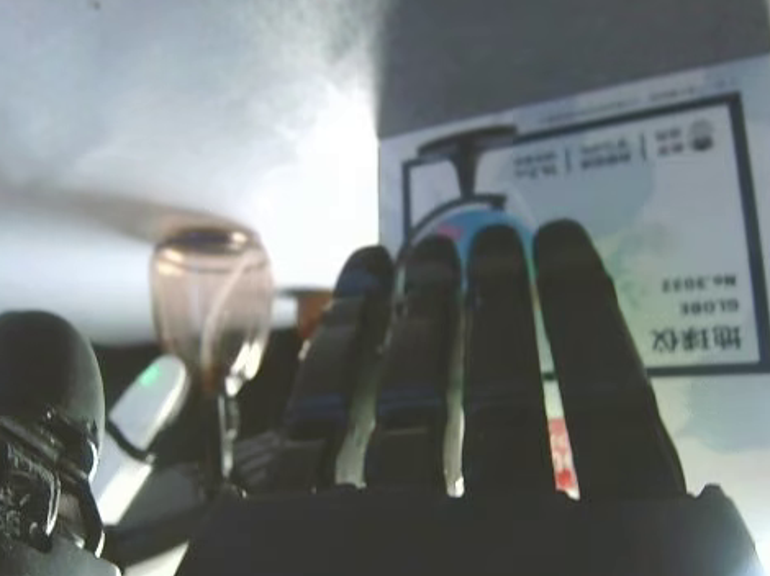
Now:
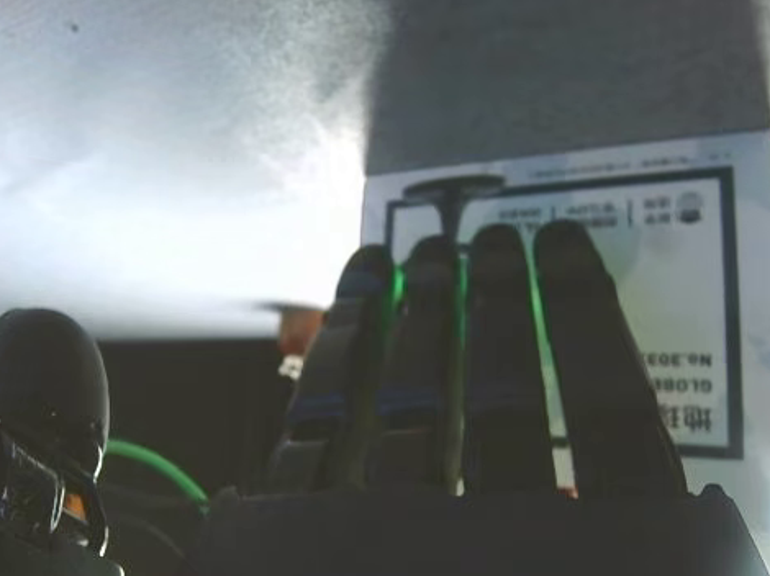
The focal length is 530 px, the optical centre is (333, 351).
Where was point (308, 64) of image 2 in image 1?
[321, 23]
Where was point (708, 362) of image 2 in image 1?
[733, 282]
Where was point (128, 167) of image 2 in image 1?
[146, 151]
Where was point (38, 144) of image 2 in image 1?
[58, 134]
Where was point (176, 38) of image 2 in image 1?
[193, 6]
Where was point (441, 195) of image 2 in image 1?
[455, 150]
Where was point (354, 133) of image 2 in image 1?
[366, 92]
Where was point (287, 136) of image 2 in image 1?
[301, 102]
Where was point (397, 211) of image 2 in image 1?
[412, 170]
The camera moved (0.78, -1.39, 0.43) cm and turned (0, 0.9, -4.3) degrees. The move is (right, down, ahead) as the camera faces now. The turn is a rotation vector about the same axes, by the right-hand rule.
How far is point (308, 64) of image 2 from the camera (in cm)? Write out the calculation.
Same point in image 1: (321, 23)
Lens distortion: small
With the camera's turn undone = (321, 23) rotated by (0, -0.9, 4.3) degrees = (337, 23)
Parallax in y = 23 - 64 = -41 px
Pixels from centre = 23 - 351 = -328 px
Depth = (focal length * move down - pixels from centre * move ahead) / parallax = (530 * (-1.39) - (-328) * 0.43) / (-41) = (-736.7 - (-141.04)) / (-41) = -595.66 / (-41) = 14.5 cm
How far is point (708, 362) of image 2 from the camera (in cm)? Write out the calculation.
Same point in image 1: (733, 282)
Lens distortion: small
With the camera's turn undone = (733, 282) rotated by (0, -0.9, 4.3) degrees = (724, 312)
Parallax in y = 312 - 362 = -50 px
Pixels from centre = 312 - 351 = -39 px
Depth = (focal length * move down - pixels from centre * move ahead) / parallax = (530 * (-1.39) - (-39) * 0.43) / (-50) = (-736.7 - (-16.77)) / (-50) = -719.93 / (-50) = 14.4 cm
